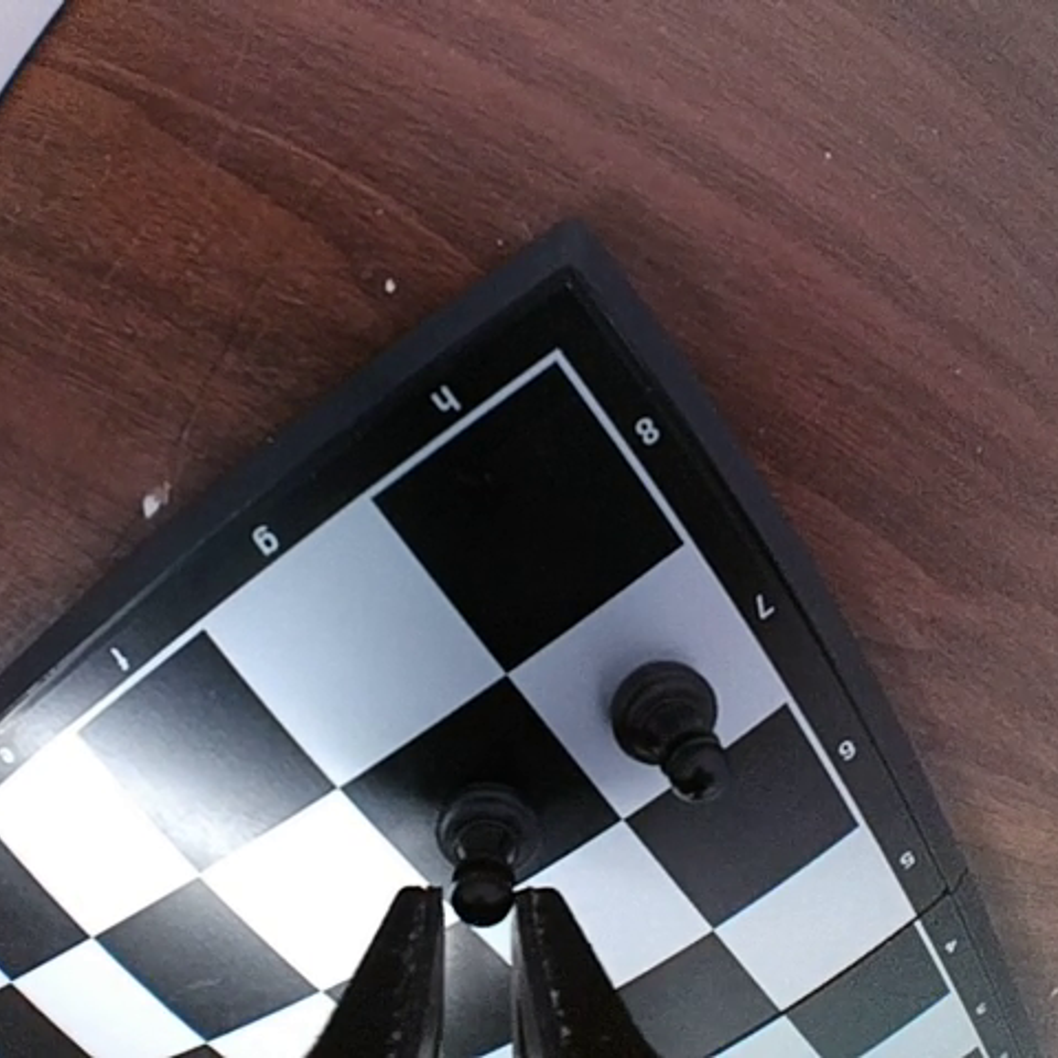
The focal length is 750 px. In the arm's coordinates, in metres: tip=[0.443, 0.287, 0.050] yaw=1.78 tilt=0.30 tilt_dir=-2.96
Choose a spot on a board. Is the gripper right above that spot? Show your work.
Board: at (162, 836)
Spot straight below the gripper: (477, 924)
Error right in the picture: about -0.052 m
Error up in the picture: about 0.001 m
Picture right, in the arm's axes = (cos(yaw), sin(yaw)) = (cos(1.78), sin(1.78)) = (-0.208, 0.978)
Picture up, in the arm's axes = (-sin(yaw), cos(yaw)) = (-0.978, -0.208)
Move = error right * picture right + error up * picture up = -0.052 * (-0.208, 0.978) + 0.001 * (-0.978, -0.208) = (0.010, -0.051) m
New position = tip + move = (0.443, 0.287) + (0.010, -0.051) = (0.453, 0.236) m
Length of the move = sqrt(0.010^2 + (-0.051)^2) = 0.052 m
Lined up (within 0.02 m)? 0.052 >= 0.02, so no
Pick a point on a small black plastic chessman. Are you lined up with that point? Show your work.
Small black plastic chessman: at (662, 706)
Spot straight below the gripper: (477, 924)
Error right in the picture: about 0.026 m
Error up in the picture: about 0.027 m
Picture right, in the arm's axes = (cos(yaw), sin(yaw)) = (cos(1.78), sin(1.78)) = (-0.208, 0.978)
Picture up, in the arm's axes = (-sin(yaw), cos(yaw)) = (-0.978, -0.208)
Move = error right * picture right + error up * picture up = 0.026 * (-0.208, 0.978) + 0.027 * (-0.978, -0.208) = (-0.032, 0.020) m
New position = tip + move = (0.443, 0.287) + (-0.032, 0.020) = (0.411, 0.307) m
Length of the move = sqrt((-0.032)^2 + 0.020^2) = 0.038 m
Lined up (within 0.02 m)? 0.038 >= 0.02, so no
